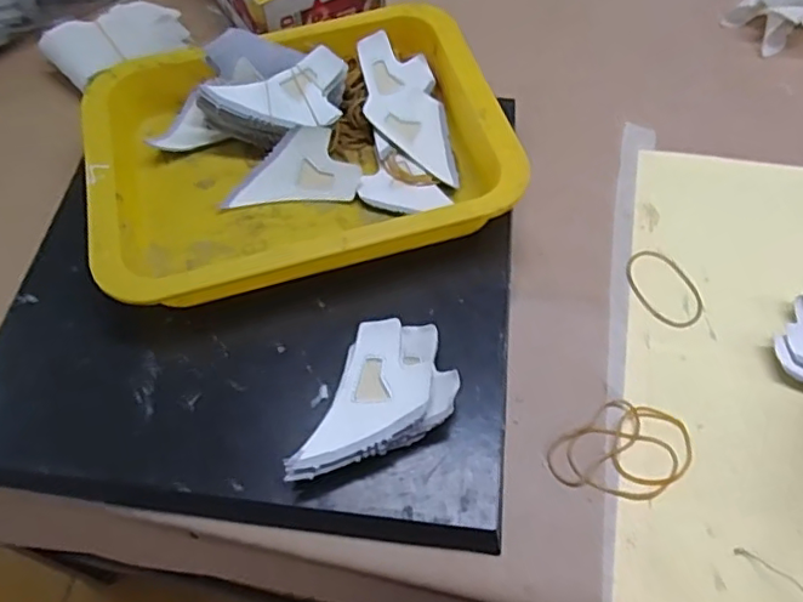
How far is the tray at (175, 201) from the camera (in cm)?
43.5
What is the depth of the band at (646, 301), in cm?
42.7
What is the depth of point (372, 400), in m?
0.344
